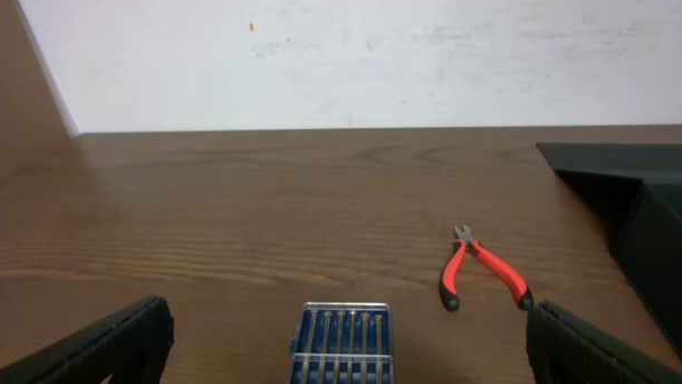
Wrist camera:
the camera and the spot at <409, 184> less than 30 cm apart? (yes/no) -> No
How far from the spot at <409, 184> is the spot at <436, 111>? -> 18.9 cm
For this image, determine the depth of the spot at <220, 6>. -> 54.5 cm
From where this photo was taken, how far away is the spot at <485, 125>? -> 59.0 cm
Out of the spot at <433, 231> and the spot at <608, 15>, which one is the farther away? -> The spot at <608, 15>
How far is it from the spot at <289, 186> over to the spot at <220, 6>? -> 30.1 cm
